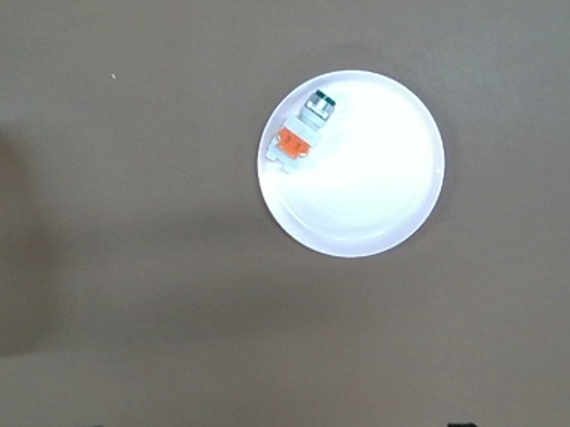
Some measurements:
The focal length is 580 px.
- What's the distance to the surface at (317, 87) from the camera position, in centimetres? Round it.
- 57 centimetres
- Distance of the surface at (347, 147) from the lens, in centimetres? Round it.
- 59 centimetres
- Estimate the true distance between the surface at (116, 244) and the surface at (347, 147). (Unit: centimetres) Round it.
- 27 centimetres
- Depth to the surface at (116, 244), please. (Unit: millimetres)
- 631 millimetres
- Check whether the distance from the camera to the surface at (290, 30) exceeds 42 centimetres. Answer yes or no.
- yes
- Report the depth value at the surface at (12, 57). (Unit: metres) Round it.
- 0.62 metres
